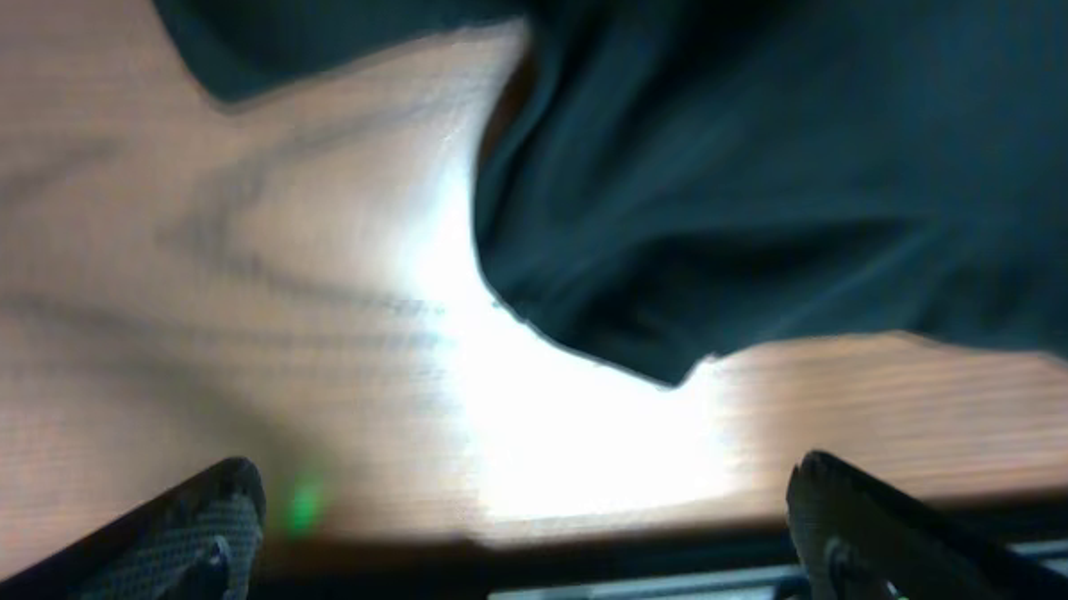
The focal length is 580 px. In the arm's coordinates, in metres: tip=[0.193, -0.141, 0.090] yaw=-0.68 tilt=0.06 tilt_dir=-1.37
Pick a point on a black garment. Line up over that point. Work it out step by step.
Black garment: at (792, 163)
Where the gripper would land: (512, 239)
Offset right in the picture ~ 0.084 m
Offset up in the picture ~ 0.023 m
Picture right, in the arm's axes = (cos(yaw), sin(yaw)) = (cos(-0.68), sin(-0.68)) = (0.778, -0.629)
Picture up, in the arm's axes = (-sin(yaw), cos(yaw)) = (0.629, 0.778)
Move = offset right * picture right + offset up * picture up = 0.084 * (0.778, -0.629) + 0.023 * (0.629, 0.778) = (0.080, -0.035) m
Target = tip + move = (0.193, -0.141) + (0.080, -0.035) = (0.273, -0.176) m
Distance to move = sqrt(0.080**2 + (-0.035)**2) = 0.087 m
Already lined up (within 0.02 m)? 0.087 >= 0.02, so no
